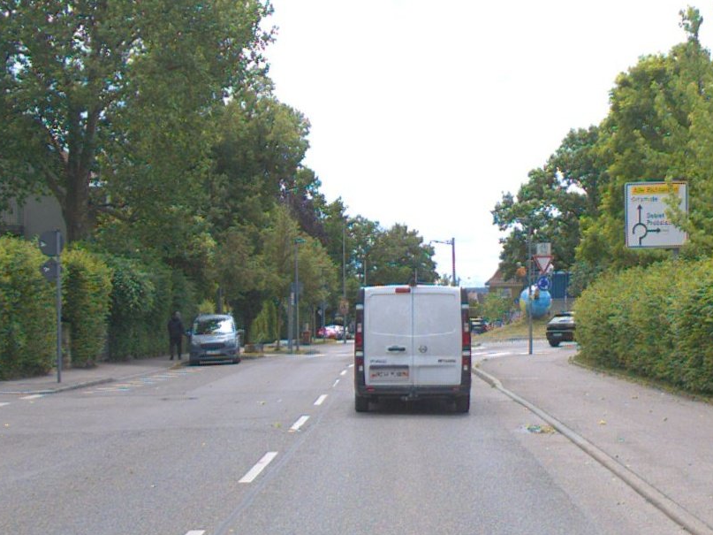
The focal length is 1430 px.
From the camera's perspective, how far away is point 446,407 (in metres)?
22.4

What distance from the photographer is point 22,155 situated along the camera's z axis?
2244 inches

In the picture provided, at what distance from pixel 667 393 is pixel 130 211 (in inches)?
1808

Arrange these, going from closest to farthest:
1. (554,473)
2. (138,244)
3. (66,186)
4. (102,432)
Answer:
(554,473), (102,432), (138,244), (66,186)

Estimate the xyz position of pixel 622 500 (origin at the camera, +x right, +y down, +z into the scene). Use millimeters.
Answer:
(2189, 1824, 11605)

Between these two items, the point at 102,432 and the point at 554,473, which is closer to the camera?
the point at 554,473

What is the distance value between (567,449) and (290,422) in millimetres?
5098

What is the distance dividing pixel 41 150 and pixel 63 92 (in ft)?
9.10

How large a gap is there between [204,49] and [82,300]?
19.5 meters

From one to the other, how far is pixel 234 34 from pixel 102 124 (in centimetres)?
658

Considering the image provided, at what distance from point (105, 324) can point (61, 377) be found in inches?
449

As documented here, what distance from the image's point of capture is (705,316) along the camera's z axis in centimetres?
2379

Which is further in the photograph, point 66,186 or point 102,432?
point 66,186

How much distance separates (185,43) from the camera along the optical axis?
56566 millimetres

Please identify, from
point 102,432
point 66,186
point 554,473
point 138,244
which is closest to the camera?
point 554,473

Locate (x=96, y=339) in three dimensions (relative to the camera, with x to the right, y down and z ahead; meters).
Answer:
(-7.85, 2.07, 43.87)

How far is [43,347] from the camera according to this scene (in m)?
37.2

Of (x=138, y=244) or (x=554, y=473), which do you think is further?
(x=138, y=244)

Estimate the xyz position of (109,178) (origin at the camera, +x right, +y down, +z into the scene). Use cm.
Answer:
(-1099, -379, 6481)

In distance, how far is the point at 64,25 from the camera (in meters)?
58.1

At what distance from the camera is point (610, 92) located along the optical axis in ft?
138

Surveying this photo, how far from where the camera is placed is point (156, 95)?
5729 centimetres

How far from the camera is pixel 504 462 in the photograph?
14.5 meters
